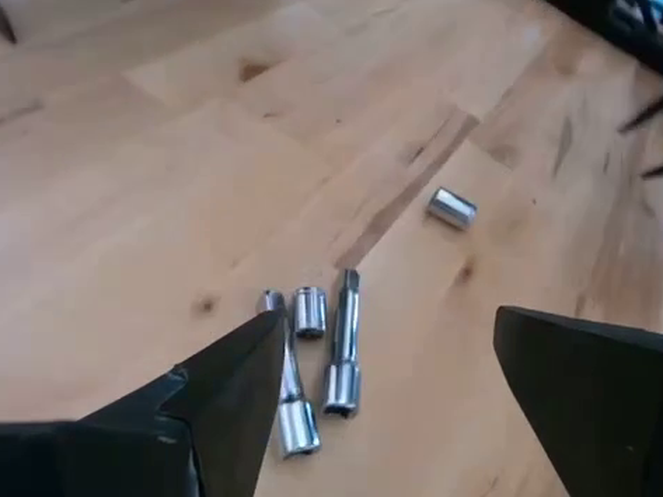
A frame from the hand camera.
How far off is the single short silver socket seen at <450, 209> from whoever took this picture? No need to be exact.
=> 27 centimetres
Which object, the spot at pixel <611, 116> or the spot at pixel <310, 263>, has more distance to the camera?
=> The spot at pixel <611, 116>
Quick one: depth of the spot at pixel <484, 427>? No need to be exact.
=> 20 centimetres
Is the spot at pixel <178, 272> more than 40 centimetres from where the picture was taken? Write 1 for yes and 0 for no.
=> 0
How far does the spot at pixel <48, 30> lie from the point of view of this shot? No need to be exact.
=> 27 centimetres
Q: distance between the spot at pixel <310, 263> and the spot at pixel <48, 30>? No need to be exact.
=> 21 centimetres
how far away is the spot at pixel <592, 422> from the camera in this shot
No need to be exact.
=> 7 centimetres
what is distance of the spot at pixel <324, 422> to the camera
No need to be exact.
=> 18 centimetres
